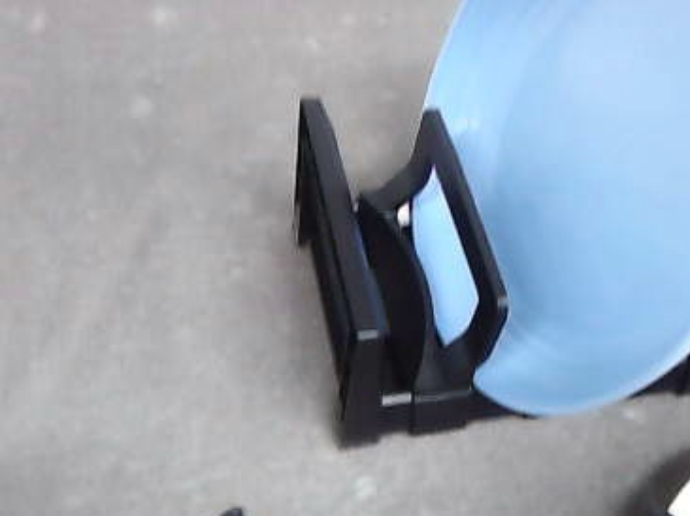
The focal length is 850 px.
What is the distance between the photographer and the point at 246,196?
42.9 centimetres

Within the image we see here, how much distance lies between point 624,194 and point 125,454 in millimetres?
214

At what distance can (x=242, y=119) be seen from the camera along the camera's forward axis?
0.46 m

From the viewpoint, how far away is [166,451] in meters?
0.34

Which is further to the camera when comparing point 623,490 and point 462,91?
point 462,91

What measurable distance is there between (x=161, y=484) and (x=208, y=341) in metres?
0.07

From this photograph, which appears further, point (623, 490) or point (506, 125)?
point (506, 125)

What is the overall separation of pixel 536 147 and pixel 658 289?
0.328ft

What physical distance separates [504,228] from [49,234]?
0.20 meters

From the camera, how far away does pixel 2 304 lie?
0.38 m

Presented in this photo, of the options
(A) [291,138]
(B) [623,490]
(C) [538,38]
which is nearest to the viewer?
(B) [623,490]

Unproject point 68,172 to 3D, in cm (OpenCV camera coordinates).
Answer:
(-12.9, -4.0, 43.0)

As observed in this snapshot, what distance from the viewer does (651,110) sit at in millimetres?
303

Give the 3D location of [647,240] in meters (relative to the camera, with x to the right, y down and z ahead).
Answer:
(0.107, -0.007, 0.295)

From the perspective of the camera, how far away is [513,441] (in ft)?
1.16

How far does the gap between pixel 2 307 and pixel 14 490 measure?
8.5 centimetres

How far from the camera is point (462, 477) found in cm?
34.0

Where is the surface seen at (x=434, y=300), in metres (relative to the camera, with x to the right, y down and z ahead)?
(0.039, 0.018, 0.369)

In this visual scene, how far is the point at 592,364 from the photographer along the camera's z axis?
298mm

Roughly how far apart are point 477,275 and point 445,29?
25.4cm

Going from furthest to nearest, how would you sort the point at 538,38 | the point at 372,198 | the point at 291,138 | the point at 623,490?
1. the point at 291,138
2. the point at 372,198
3. the point at 538,38
4. the point at 623,490

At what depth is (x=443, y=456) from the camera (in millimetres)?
346

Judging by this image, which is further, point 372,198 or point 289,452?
point 372,198
